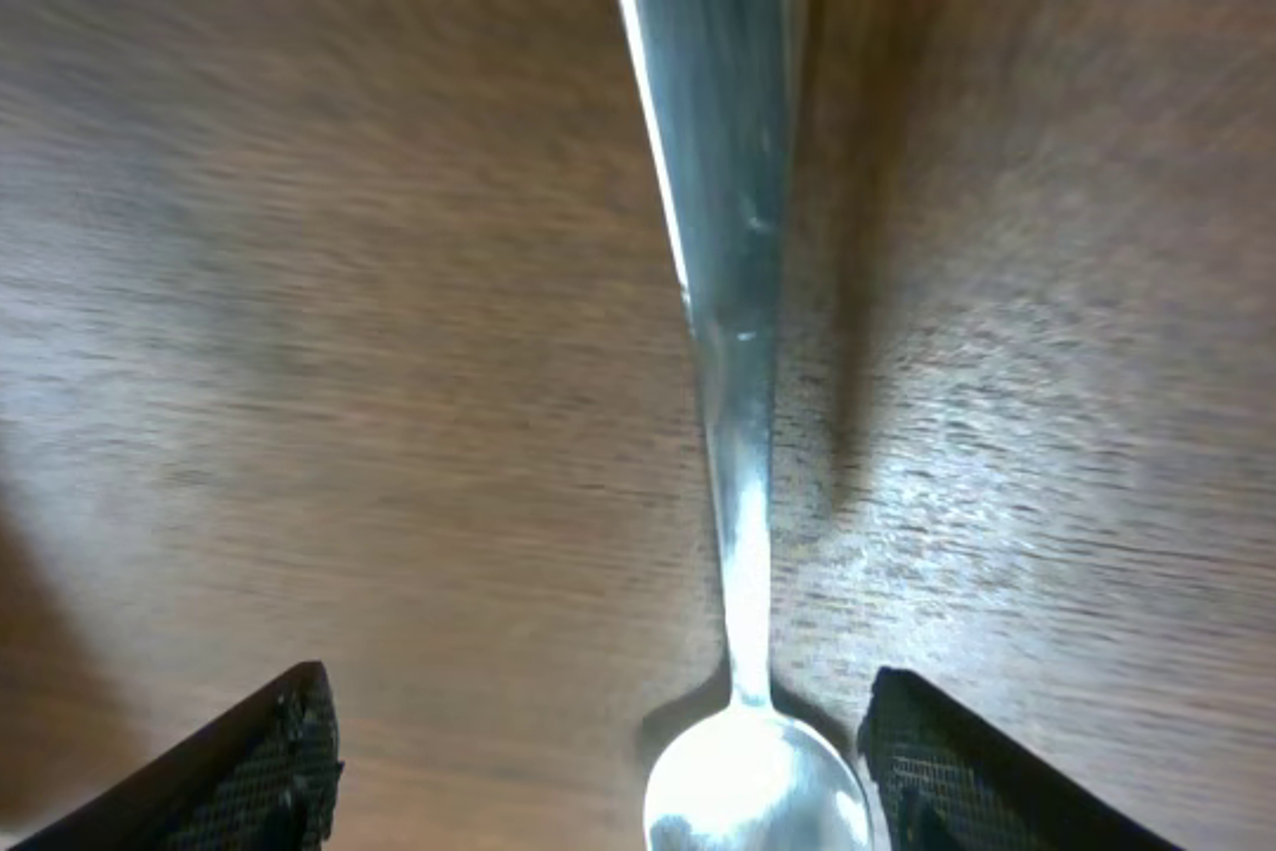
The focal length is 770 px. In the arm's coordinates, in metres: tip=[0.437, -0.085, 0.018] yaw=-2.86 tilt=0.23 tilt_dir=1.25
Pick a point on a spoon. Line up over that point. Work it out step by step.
Spoon: at (754, 788)
Going straight down, the gripper lands at: (621, 553)
Error right in the picture ≈ 0.026 m
Error up in the picture ≈ -0.050 m
Picture right, in the arm's axes = (cos(yaw), sin(yaw)) = (cos(-2.86), sin(-2.86)) = (-0.961, -0.278)
Picture up, in the arm's axes = (-sin(yaw), cos(yaw)) = (0.278, -0.961)
Move = error right × picture right + error up × picture up = 0.026 × (-0.961, -0.278) + (-0.050) × (0.278, -0.961) = (-0.039, 0.041) m
New position = tip + move = (0.437, -0.085) + (-0.039, 0.041) = (0.398, -0.044) m
Distance to move = √((-0.039)² + 0.041²) = 0.057 m
Lined up before the move (within 0.02 m)? 0.057 ≥ 0.02, so no
